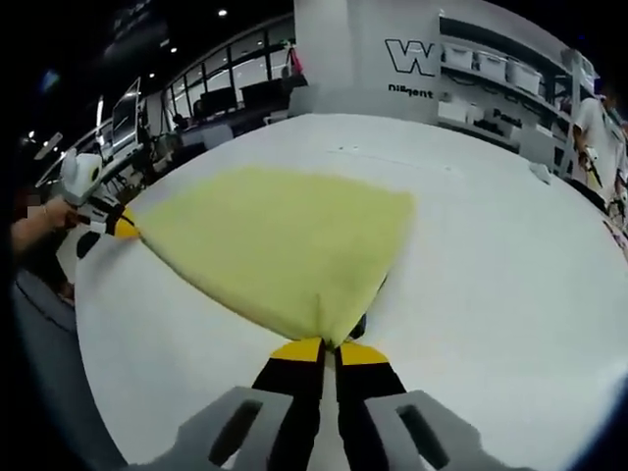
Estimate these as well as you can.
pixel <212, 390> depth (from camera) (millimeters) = 99
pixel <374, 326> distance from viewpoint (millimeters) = 133
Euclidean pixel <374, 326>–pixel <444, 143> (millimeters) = 599
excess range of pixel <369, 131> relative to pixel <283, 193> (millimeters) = 288
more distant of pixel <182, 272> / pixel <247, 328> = pixel <182, 272>
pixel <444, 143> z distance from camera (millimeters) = 488
